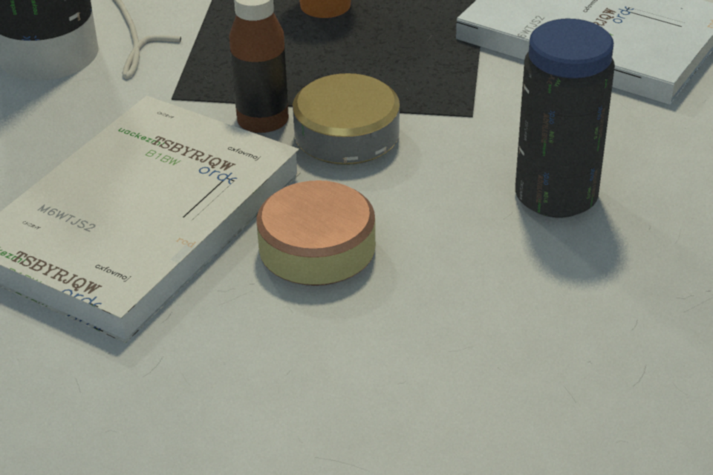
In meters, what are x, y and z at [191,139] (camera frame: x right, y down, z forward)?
(-0.129, -0.077, 1.051)

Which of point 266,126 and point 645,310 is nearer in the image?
point 645,310

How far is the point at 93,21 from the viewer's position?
1.18 m

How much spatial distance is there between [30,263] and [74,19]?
11.32 inches

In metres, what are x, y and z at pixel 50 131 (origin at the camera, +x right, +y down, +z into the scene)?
(-0.252, -0.087, 1.104)

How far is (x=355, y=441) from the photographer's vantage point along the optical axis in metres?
0.84

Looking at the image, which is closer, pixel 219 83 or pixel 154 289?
pixel 154 289

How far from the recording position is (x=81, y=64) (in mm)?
1171

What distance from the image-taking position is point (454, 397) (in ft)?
2.85

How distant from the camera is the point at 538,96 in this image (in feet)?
3.09

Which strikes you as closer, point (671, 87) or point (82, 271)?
point (82, 271)

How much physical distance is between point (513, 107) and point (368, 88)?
0.13 metres

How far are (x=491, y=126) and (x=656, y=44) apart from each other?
6.69 inches

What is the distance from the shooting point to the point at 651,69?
3.667 ft

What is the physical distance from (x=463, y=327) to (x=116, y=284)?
0.24 metres

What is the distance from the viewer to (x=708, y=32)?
45.69 inches

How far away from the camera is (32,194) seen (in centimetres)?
100.2

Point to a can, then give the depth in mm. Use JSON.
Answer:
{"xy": [346, 119], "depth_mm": 1046}
